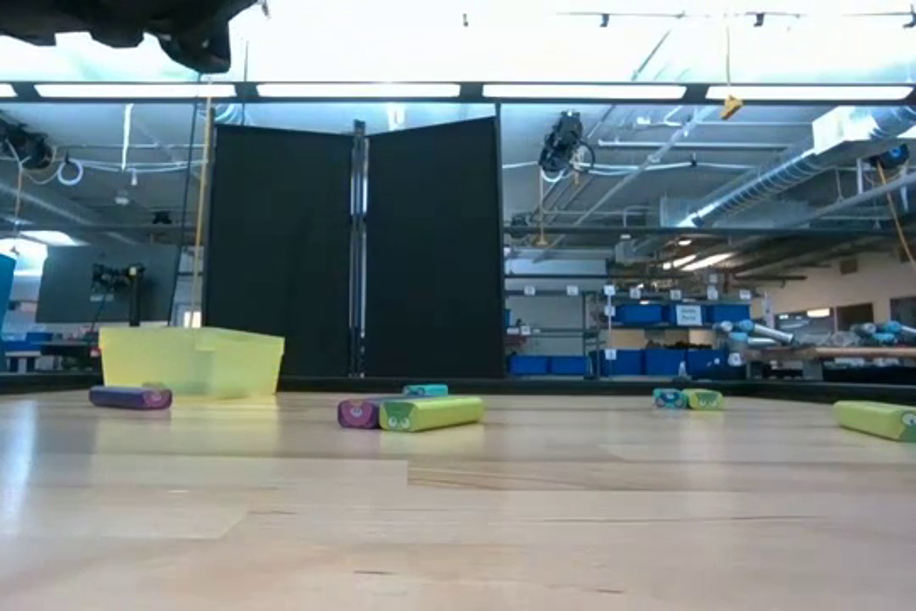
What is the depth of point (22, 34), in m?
0.260
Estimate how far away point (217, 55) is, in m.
0.317
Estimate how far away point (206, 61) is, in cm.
30.9
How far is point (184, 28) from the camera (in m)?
0.261
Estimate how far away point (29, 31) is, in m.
0.255
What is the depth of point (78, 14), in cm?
23.7
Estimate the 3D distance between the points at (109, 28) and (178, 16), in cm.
3.2
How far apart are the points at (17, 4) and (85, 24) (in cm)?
2.5
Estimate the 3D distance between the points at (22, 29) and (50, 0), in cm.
3.9
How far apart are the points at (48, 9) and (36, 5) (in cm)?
1.5
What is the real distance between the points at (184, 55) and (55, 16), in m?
0.074
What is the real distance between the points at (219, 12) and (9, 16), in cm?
8.9
